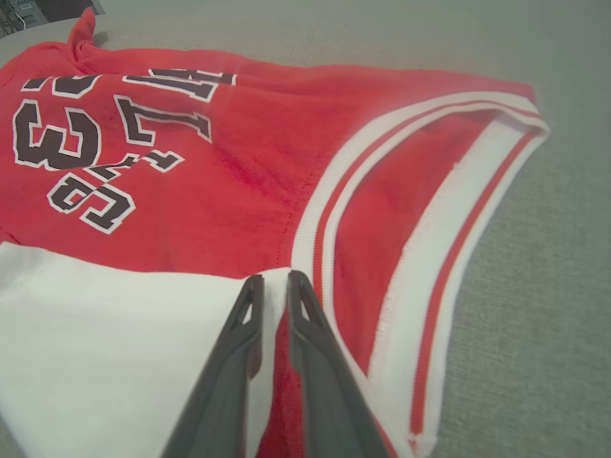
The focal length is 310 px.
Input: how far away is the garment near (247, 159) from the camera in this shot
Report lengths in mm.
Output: 133mm
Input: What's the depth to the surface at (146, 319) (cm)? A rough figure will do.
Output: 11cm
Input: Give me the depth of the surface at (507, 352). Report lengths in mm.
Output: 98mm
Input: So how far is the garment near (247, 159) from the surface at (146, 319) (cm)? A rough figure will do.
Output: 7cm
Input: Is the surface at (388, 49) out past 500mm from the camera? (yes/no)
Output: No
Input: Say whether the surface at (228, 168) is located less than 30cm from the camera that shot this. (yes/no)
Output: Yes
